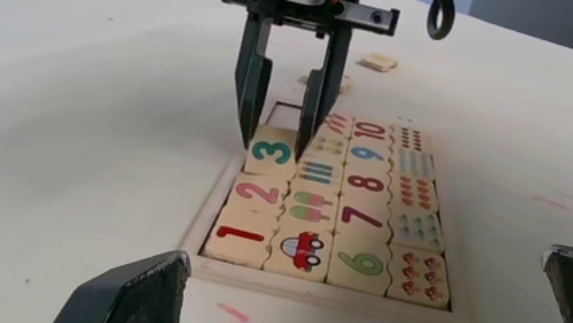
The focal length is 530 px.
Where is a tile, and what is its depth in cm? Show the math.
Pixel: (418, 272)
Opposite edges: (388, 270), (447, 283)
Size in the image = √((447 − 388)² + (283 − 270)²) = 60 px
Physical size ≈ 2.8 cm
Depth = focal length × physical size / size in the image = 530 × 2.8 / 60 = 24.7 cm
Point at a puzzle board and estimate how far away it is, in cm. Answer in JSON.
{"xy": [340, 228], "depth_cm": 26.2}
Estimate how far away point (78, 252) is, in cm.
21.4
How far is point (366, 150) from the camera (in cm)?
33.7
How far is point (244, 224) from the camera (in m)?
0.249
